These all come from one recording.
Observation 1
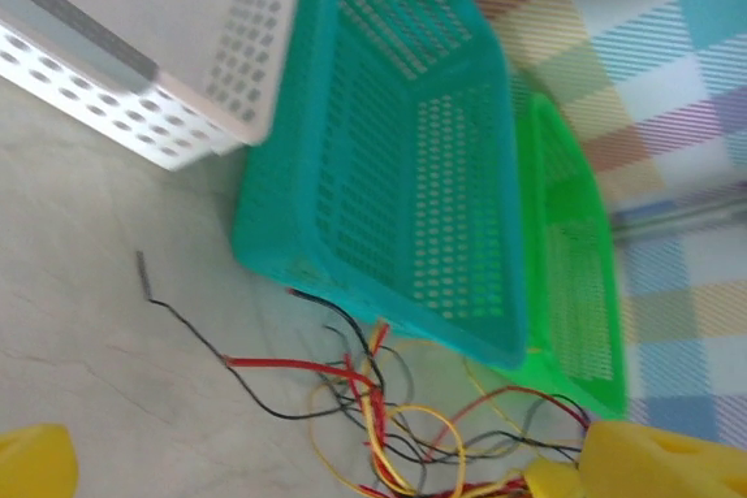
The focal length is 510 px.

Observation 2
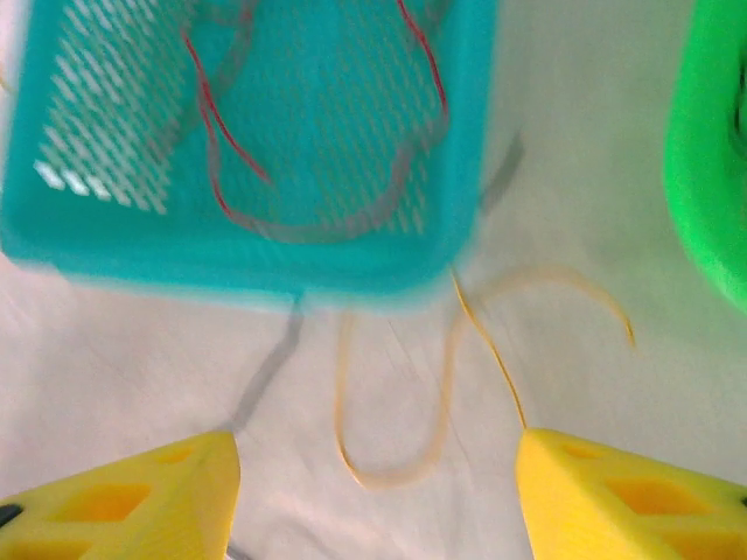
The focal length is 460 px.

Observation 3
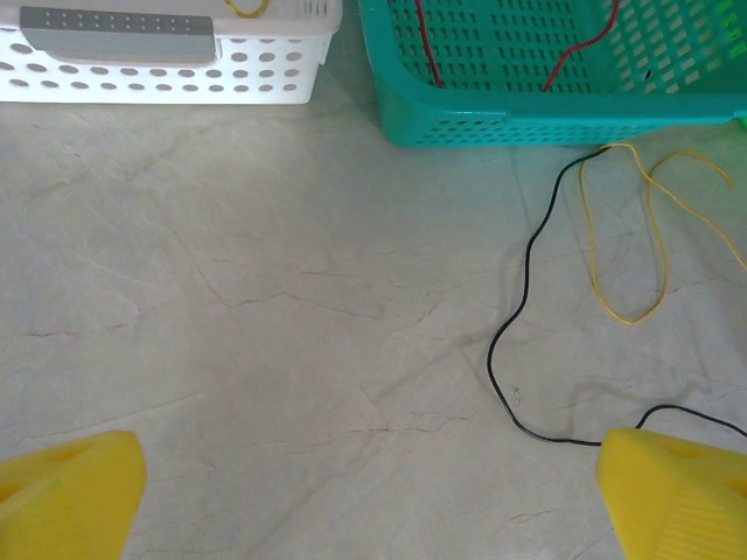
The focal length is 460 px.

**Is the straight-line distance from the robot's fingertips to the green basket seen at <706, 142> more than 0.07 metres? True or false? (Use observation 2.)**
true

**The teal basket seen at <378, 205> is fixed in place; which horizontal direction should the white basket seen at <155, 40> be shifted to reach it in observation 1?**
right

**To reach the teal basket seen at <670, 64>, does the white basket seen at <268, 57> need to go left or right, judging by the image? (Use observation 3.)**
right

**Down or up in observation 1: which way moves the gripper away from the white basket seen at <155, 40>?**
down

